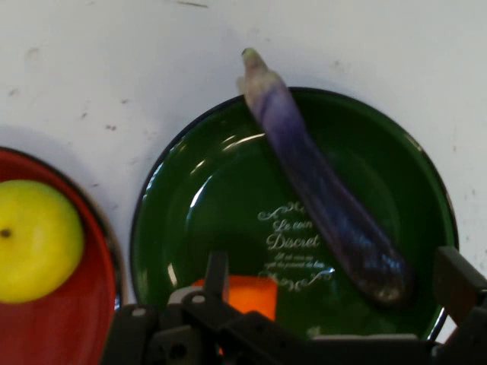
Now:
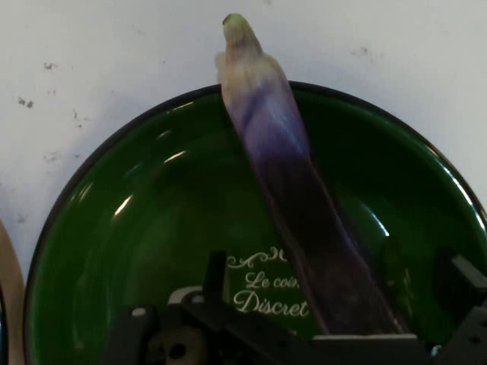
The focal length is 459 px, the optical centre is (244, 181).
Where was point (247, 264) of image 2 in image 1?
[273, 216]
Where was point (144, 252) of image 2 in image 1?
[202, 216]
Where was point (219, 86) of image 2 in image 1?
[242, 95]
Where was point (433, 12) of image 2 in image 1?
[381, 31]
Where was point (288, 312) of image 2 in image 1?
[304, 245]
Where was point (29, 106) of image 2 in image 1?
[113, 130]
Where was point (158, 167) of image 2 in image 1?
[206, 158]
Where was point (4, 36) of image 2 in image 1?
[91, 85]
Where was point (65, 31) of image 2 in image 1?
[132, 77]
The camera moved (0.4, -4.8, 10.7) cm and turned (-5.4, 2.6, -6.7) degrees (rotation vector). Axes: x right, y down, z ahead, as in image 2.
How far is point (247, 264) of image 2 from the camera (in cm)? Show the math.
Match in image 1: (273, 216)
Lens distortion: small
Without the rotation = (273, 216) rotated by (5.4, -2.6, 6.7) degrees = (250, 175)
Shift in y = 175 - 264 = -89 px
Pixels from centre = 175 - 181 = -6 px
Depth = (focal length * move down - pixels from centre * move ahead) / shift = (459 * (-4.8) - (-6) * 10.7) / (-89) = (-2203.2 - (-64.2)) / (-89) = -2139 / (-89) = 24.0 cm
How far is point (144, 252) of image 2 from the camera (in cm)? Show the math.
Match in image 1: (202, 216)
Lens distortion: small
Without the rotation = (202, 216) rotated by (5.4, -2.6, 6.7) degrees = (180, 166)
Shift in y = 166 - 252 = -86 px
Pixels from centre = 166 - 181 = -15 px
Depth = (focal length * move down - pixels from centre * move ahead) / shift = (459 * (-4.8) - (-15) * 10.7) / (-86) = (-2203.2 - (-160.5)) / (-86) = -2042.7 / (-86) = 23.8 cm
